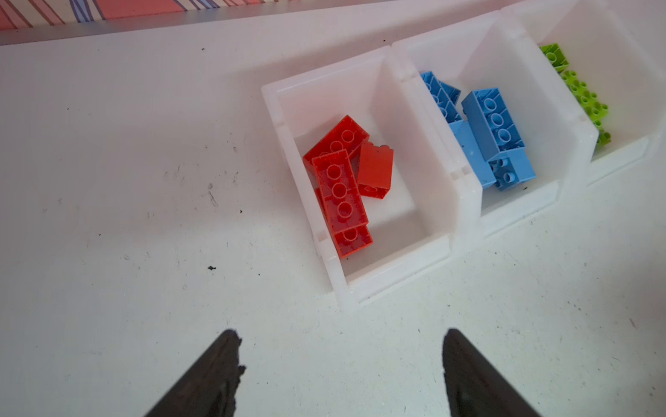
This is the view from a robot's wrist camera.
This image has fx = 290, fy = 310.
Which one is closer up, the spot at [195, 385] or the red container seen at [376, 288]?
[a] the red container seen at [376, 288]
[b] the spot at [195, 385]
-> b
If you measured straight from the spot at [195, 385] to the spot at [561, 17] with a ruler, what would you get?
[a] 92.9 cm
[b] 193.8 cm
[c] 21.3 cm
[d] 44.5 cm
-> d
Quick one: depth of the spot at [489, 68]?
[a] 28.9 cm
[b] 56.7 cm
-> a
